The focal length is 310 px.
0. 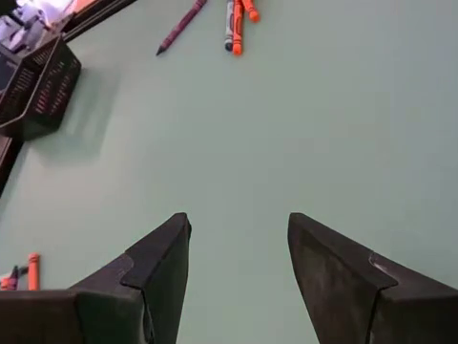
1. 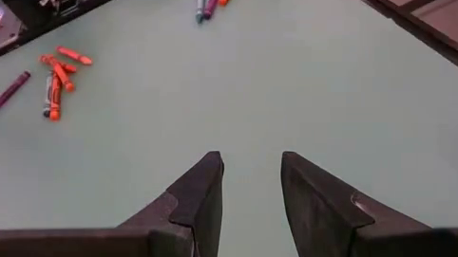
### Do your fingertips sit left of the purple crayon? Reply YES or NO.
NO

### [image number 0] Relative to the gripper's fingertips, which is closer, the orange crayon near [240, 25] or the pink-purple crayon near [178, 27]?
The orange crayon

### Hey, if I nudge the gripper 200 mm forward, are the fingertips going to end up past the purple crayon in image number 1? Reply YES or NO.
NO

